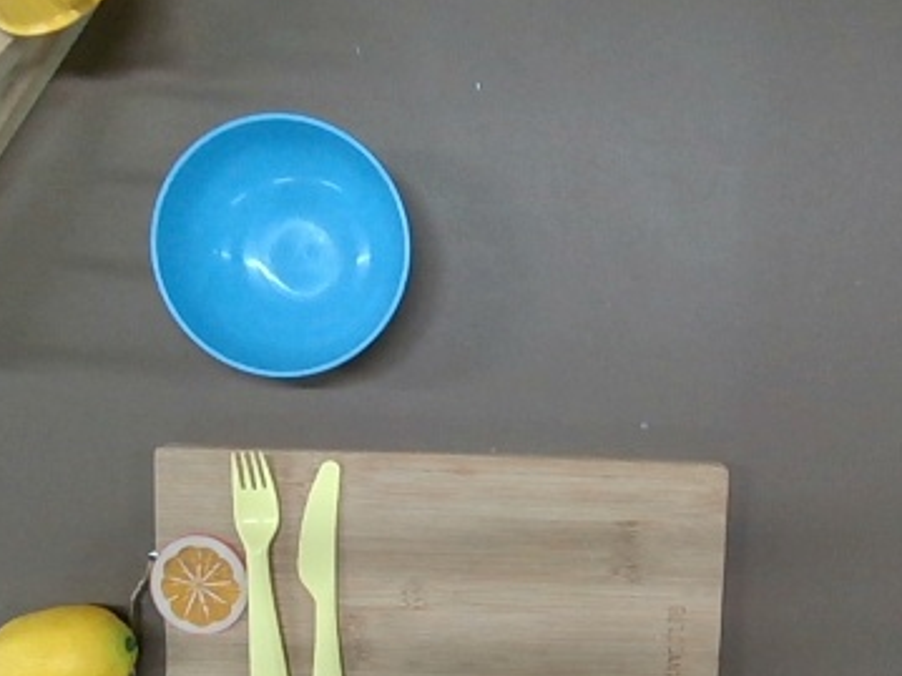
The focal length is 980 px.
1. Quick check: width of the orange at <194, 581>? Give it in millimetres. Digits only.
54
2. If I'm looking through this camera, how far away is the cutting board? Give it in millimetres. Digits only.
568
